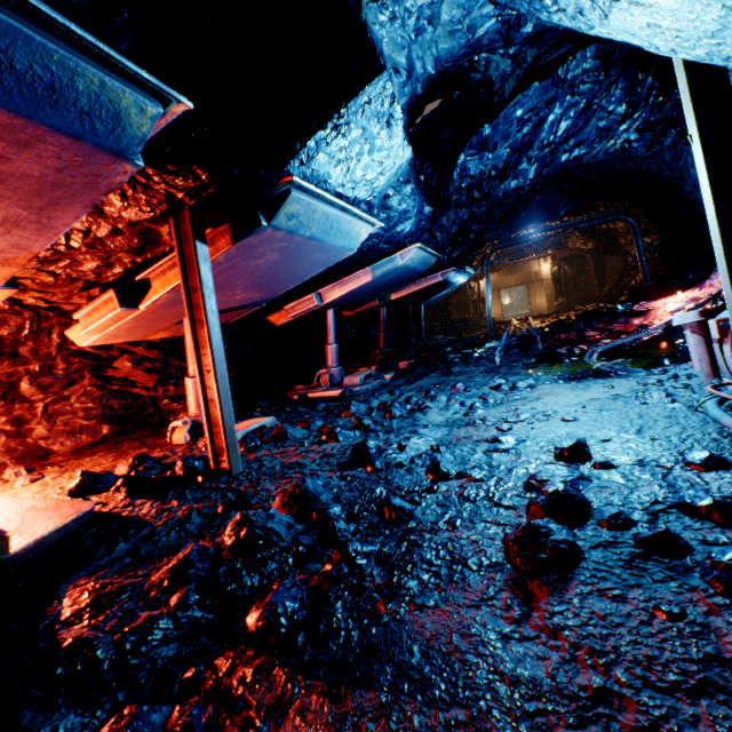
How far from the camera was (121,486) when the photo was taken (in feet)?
8.72

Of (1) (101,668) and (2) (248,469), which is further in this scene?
(2) (248,469)

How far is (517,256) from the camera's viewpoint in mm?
25000

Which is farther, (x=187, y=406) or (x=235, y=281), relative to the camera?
(x=187, y=406)

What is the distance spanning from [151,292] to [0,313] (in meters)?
2.52

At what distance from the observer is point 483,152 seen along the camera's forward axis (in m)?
6.34

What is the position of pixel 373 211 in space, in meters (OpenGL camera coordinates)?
(0.08, 1.75, -4.14)

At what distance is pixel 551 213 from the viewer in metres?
11.8

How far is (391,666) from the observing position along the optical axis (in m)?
1.17

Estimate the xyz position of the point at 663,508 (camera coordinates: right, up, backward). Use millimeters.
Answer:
(1385, -662, -1701)

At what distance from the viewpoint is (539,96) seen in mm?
5738

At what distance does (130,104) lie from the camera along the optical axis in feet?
5.50

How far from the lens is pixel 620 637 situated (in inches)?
44.0

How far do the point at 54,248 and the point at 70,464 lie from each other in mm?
2647

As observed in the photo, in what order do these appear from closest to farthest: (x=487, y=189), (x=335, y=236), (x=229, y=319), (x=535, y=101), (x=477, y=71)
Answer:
(x=335, y=236), (x=229, y=319), (x=477, y=71), (x=535, y=101), (x=487, y=189)

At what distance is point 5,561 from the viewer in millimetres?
1861

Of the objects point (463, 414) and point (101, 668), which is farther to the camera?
point (463, 414)

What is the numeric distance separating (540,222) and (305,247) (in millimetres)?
11304

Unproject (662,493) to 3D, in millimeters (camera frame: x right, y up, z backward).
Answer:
(1465, -630, -1807)

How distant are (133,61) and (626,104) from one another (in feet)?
21.7

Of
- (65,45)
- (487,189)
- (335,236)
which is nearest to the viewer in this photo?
(65,45)

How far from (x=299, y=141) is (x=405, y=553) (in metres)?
2.66

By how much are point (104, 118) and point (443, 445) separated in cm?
298
